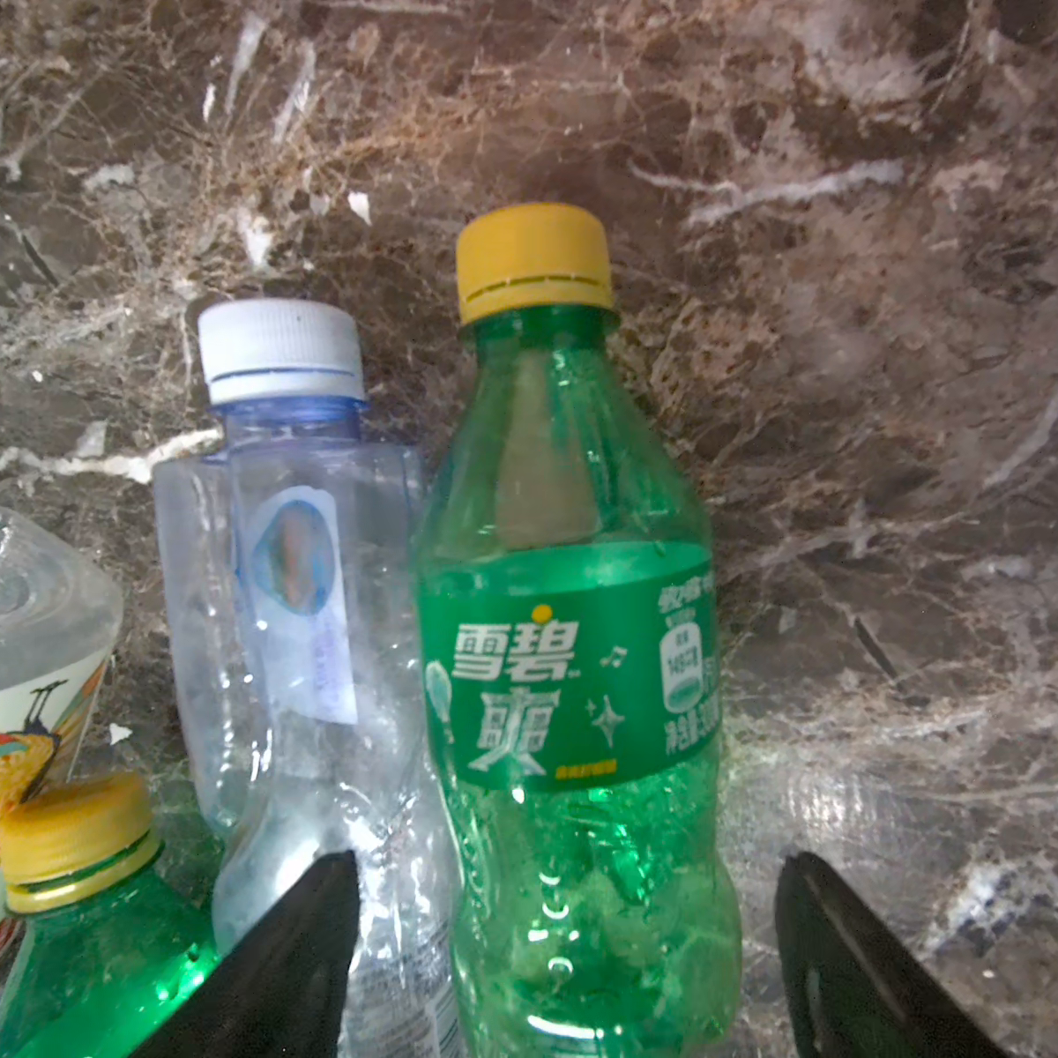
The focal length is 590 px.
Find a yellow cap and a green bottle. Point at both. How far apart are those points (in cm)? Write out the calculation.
Yellow cap: pixel (532, 251), depth ≈ 10.6 cm
Green bottle: pixel (567, 531), depth ≈ 9.9 cm
Offset in the image plane ≈ 4.7 cm
Depth offset = 10.6 − 9.9 = 0.7 cm
Distance = √(offset in the image plane² + depth offset²) = √(4.7² + 0.7²) = 4.8 cm
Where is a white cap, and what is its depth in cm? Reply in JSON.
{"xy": [279, 346], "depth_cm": 12.0}
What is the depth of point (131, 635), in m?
0.181
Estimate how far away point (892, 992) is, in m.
0.066
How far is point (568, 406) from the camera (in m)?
0.108
